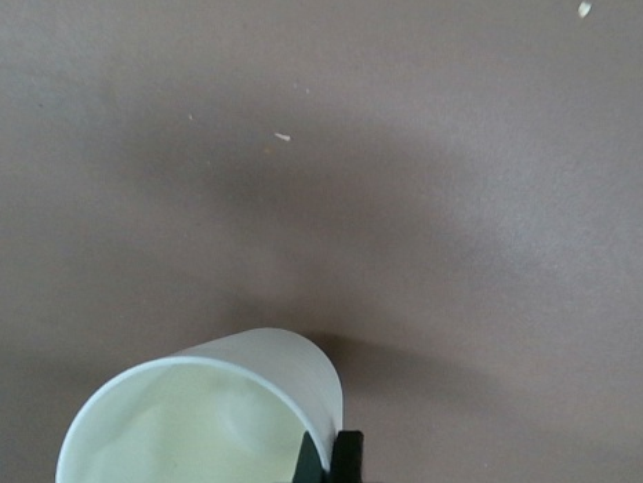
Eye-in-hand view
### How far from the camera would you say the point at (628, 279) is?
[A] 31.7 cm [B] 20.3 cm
B

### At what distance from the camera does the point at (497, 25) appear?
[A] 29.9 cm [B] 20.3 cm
B

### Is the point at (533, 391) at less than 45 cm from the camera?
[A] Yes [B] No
A

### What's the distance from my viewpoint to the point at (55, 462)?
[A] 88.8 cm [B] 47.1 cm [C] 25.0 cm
C

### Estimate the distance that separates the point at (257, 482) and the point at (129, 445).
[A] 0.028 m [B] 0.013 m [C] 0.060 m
C

